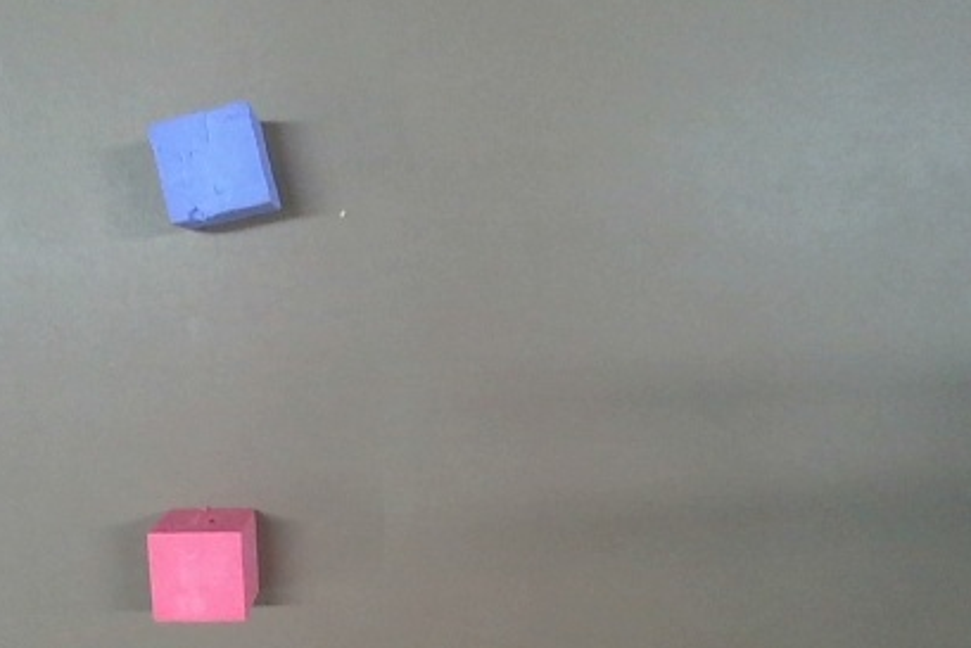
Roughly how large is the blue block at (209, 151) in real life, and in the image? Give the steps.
Real span: about 6.4 cm
Edge pixels: (200, 113), (227, 221)
Apparent span = sqrt((227 - 200)^2 + (221 - 113)^2) = 111 px
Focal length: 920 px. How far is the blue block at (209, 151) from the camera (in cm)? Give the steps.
Depth = focal length * real span / apparent span = 920 * 6.4 / 111 = 53.0 cm
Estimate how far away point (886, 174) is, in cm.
59.1
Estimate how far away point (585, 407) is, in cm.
61.8
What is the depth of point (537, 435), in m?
0.622
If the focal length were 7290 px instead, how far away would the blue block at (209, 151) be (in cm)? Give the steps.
Depth = focal length * real span / apparent span = 7290 * 6.4 / 111 = 420.3 cm
